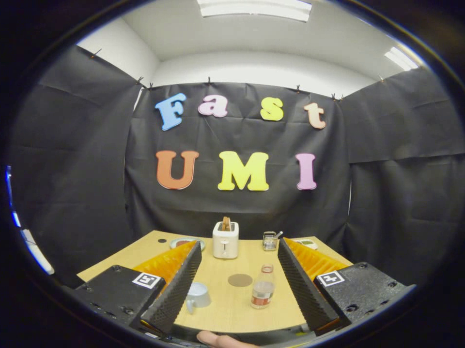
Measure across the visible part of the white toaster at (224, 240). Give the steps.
Physical size ~ 11.1 cm
Edge pixels: (212, 240), (238, 240)
Apparent size = 238 - 212 = 26 px
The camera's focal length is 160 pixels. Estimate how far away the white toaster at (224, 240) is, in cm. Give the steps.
Distance = focal length * physical size / apparent size = 160 * 11.1 / 26 = 68.3 cm
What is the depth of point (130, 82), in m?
0.83
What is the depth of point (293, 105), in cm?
113.8
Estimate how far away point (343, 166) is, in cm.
111.9
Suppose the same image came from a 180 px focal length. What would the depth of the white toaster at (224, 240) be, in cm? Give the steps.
Distance = focal length * physical size / apparent size = 180 * 11.1 / 26 = 76.8 cm
